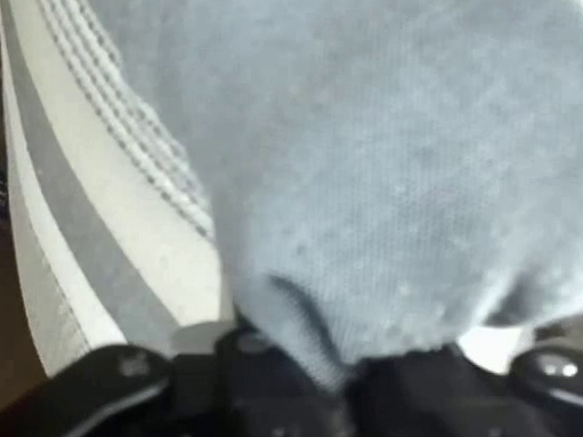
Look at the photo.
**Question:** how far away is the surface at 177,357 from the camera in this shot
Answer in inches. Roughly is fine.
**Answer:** About 5 in

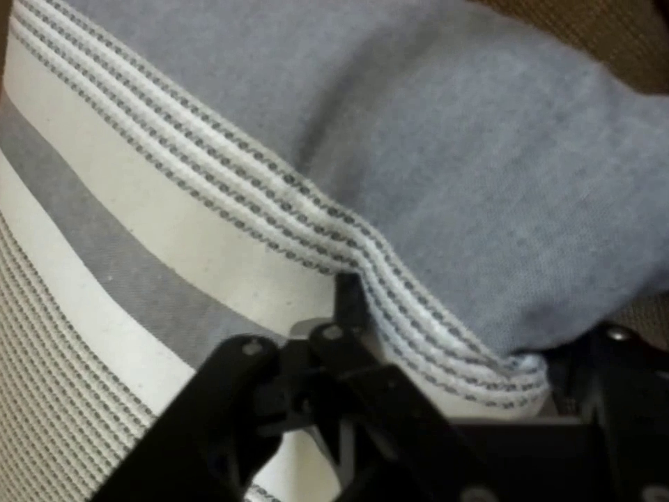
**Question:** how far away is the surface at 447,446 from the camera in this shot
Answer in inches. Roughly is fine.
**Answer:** About 3 in

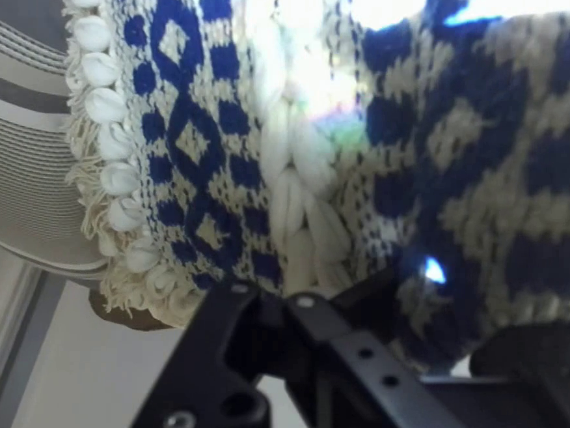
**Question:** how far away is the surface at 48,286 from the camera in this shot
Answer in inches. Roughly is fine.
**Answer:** About 91 in

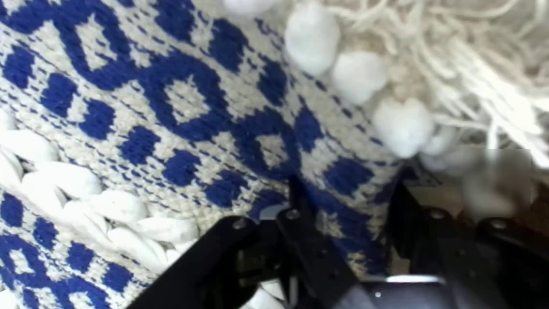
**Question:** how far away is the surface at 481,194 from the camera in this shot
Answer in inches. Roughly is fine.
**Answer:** About 5 in

